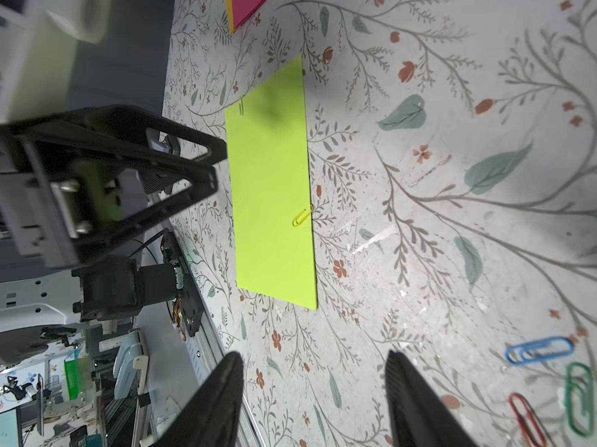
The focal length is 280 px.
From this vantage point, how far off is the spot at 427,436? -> Approximately 64 mm.
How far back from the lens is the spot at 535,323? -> Maybe 123 mm.
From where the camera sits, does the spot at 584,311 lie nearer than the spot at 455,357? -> yes
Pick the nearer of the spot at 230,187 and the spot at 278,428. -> The spot at 278,428 is the nearer one.
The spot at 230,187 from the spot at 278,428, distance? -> About 260 mm, straight-line.
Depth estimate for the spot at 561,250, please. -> 113 mm from the camera.
